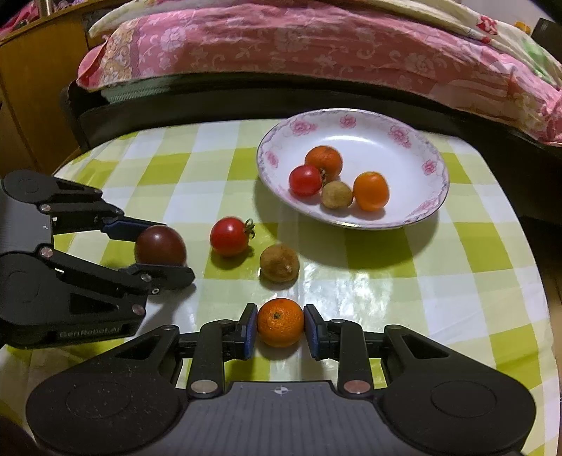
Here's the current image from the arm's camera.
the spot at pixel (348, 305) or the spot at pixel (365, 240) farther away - The spot at pixel (365, 240)
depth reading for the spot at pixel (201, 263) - 20.5 centimeters
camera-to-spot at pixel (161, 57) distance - 26.9 centimeters
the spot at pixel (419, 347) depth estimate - 7.3 centimeters
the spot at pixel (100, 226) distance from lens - 15.2 centimeters
